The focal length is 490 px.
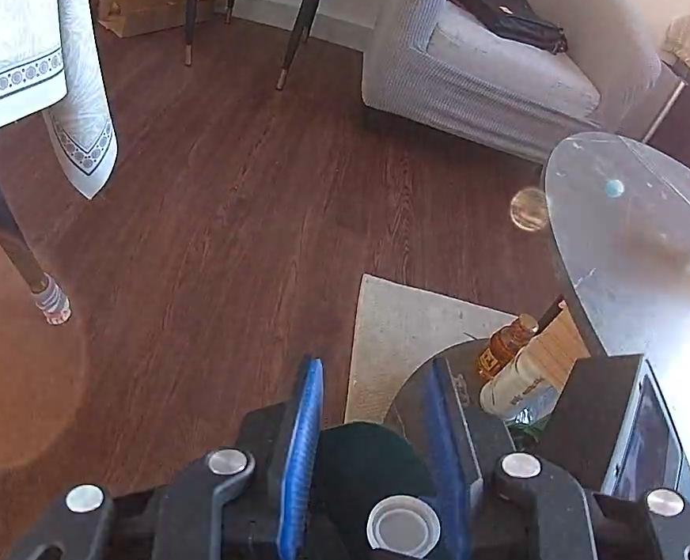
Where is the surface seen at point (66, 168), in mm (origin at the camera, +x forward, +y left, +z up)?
(475, 317, 119)

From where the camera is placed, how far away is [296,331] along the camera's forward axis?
820 millimetres

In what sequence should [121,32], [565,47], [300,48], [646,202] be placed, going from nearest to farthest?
1. [646,202]
2. [565,47]
3. [121,32]
4. [300,48]

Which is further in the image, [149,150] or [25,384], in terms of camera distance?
[149,150]

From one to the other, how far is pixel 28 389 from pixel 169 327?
258 millimetres

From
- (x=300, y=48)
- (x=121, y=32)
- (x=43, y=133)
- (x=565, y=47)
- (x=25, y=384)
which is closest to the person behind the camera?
(x=25, y=384)

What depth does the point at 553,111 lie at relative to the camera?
1.08m

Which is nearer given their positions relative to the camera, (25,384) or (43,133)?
(25,384)

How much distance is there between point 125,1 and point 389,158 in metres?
1.07

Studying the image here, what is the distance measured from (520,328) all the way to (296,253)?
46.8 cm

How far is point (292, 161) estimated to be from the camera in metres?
1.11

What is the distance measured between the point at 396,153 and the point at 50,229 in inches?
34.02

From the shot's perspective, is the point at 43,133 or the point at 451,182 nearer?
the point at 43,133

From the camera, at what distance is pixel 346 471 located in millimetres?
495

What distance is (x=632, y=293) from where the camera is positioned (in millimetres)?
277

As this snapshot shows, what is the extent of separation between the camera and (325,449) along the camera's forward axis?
1.464ft

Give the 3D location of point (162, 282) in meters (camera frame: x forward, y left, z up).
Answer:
(0.804, 0.317, -0.008)

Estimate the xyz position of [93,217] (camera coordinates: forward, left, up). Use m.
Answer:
(0.848, 0.488, 0.114)

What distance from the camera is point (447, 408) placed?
10.1cm

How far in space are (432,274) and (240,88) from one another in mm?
759

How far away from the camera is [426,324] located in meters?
0.90

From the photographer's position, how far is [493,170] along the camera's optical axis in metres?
1.34

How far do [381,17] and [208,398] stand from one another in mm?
982
